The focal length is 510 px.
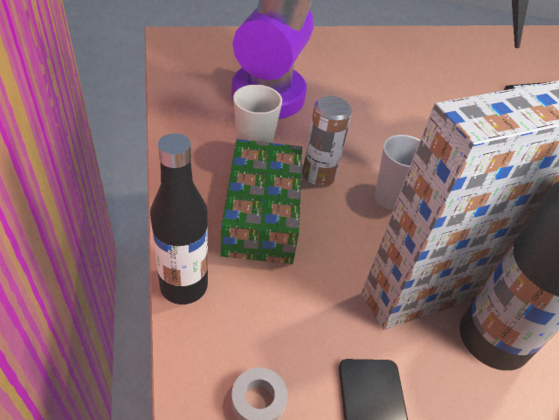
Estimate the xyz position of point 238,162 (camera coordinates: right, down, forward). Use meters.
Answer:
(-0.058, -0.066, 0.715)

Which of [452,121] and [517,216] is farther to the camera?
[517,216]

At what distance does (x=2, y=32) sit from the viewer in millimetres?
615

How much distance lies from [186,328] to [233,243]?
0.399 ft

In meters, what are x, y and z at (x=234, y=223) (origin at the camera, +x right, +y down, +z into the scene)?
(-0.056, 0.017, 0.639)

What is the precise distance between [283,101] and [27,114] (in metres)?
0.40

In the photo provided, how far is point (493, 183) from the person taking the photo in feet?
1.55

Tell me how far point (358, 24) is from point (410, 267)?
2.40m

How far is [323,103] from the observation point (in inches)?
27.96

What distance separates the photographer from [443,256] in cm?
54.5

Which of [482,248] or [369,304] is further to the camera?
[369,304]

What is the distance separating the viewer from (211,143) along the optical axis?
32.84 inches

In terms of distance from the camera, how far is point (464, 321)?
0.63m

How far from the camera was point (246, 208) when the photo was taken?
658mm

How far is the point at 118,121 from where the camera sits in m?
1.98

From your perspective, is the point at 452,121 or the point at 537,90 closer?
the point at 452,121

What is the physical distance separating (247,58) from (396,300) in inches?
18.07
